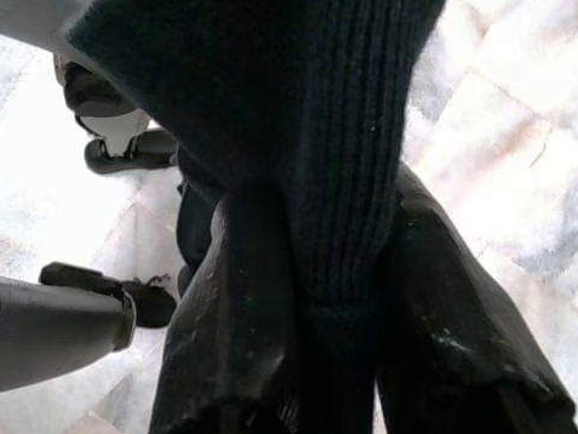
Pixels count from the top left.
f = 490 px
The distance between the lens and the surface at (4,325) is 33.0 cm.
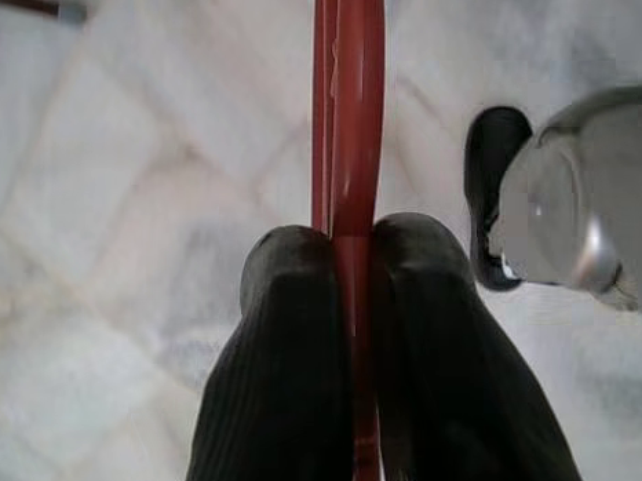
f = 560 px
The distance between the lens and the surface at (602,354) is 61.7 cm.
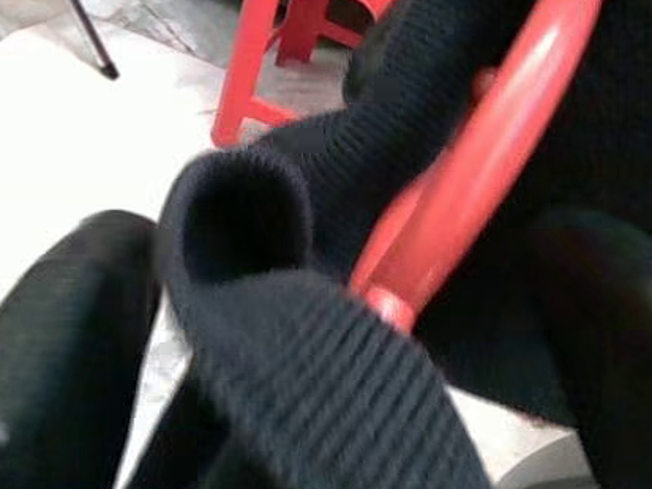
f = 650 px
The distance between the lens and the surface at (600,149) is 11.1 cm.
